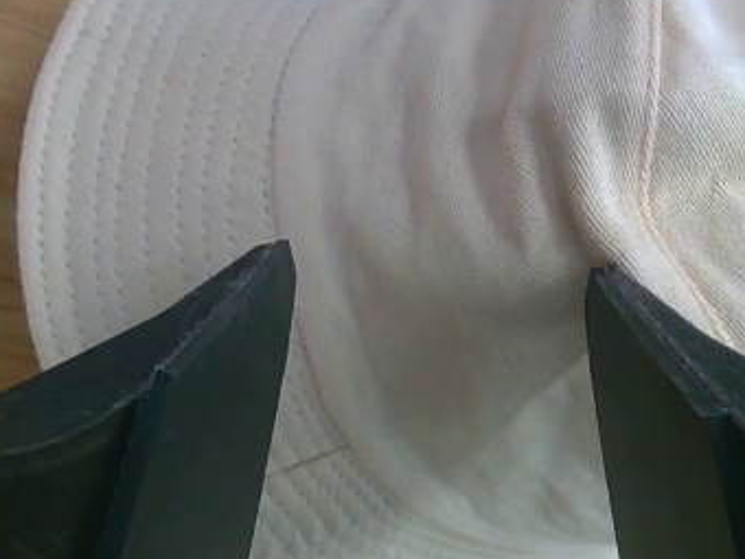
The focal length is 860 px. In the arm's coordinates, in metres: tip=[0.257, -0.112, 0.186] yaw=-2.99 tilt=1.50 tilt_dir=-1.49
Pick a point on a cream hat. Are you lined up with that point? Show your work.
Cream hat: pixel (675, 73)
Spot straight below the gripper: (22, 463)
Offset right in the image ≈ 0.017 m
Offset up in the image ≈ 0.031 m
Image right, in the arm's axes = (cos(yaw), sin(yaw)) = (cos(-2.99), sin(-2.99)) = (-0.989, -0.151)
Image up, in the arm's axes = (-sin(yaw), cos(yaw)) = (0.151, -0.989)
Move = offset right * image right + offset up * image up = 0.017 * (-0.989, -0.151) + 0.031 * (0.151, -0.989) = (-0.012, -0.033) m
Goal = tip + move = (0.257, -0.112) + (-0.012, -0.033) = (0.245, -0.145) m
Length of the move = sqrt((-0.012)^2 + (-0.033)^2) = 0.035 m
Lined up (within 0.02 m)? 0.035 >= 0.02, so no
